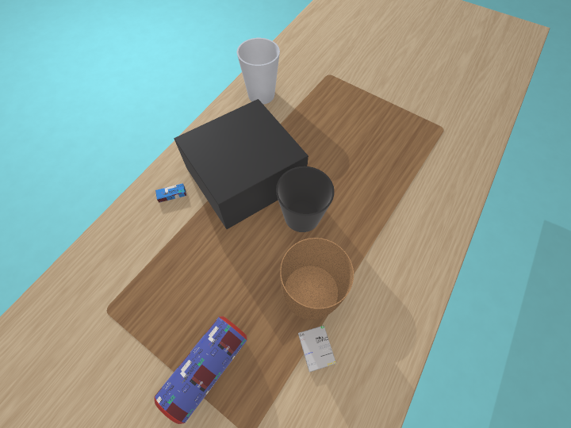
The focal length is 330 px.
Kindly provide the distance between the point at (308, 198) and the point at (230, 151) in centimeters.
16.0 cm
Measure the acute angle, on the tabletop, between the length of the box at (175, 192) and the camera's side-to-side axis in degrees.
18°
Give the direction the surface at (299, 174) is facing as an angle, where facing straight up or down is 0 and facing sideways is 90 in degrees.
81°
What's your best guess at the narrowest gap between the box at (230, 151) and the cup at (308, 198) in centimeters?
0.6 cm
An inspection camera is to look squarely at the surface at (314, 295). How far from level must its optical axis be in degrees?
90°
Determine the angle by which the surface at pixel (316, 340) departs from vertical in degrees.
90°
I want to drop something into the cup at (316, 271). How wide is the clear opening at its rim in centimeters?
9.6 cm
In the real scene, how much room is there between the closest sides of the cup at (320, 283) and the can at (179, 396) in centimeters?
7.3 cm
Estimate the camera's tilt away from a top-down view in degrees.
28°
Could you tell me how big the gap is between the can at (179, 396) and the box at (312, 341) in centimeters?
7.7 cm
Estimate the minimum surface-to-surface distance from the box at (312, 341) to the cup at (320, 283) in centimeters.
1.1 cm
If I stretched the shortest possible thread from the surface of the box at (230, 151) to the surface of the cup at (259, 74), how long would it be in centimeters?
6.8 cm
